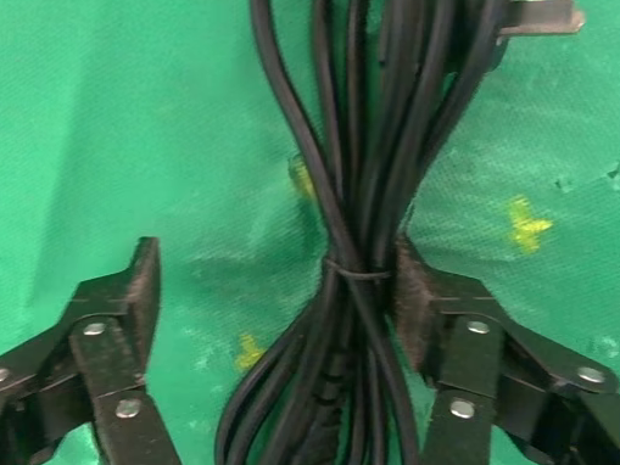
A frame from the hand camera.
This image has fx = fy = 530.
[request] Find the distance between point column 535, row 216 and the camera. Reply in plain English.
[reply] Point column 535, row 216 is at a depth of 164 mm.
[request] Is the separation between point column 283, row 397 and the camera under 310 mm?
[reply] Yes
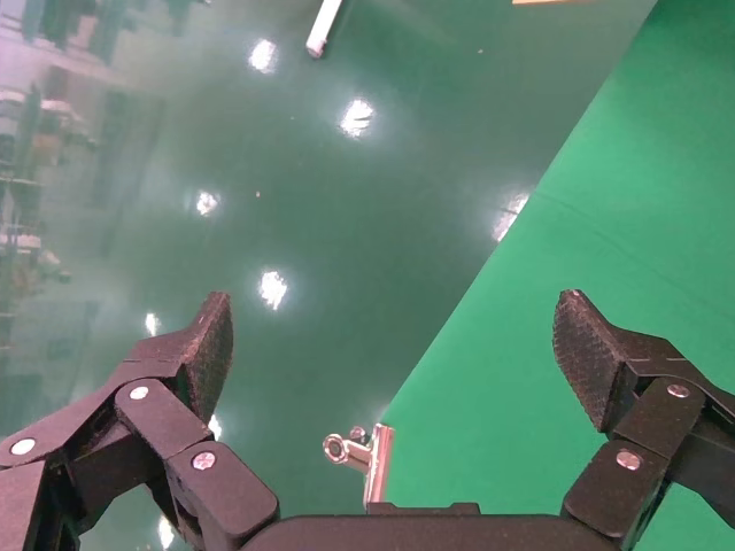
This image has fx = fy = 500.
[request] Find the distance between point column 690, row 222 and the camera. Reply in plain English.
[reply] Point column 690, row 222 is at a depth of 290 mm.
[request] Is the separation between point column 632, row 425 and the camera under 140 mm?
[reply] Yes
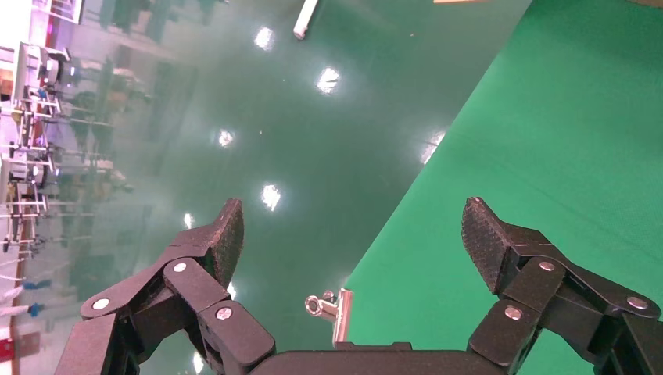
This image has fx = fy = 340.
[request] Find the distance between point column 482, row 158 and the camera. Reply in plain English.
[reply] Point column 482, row 158 is at a depth of 331 mm.
[request] Is the separation between point column 371, row 323 and the camera under 550 mm?
[reply] Yes
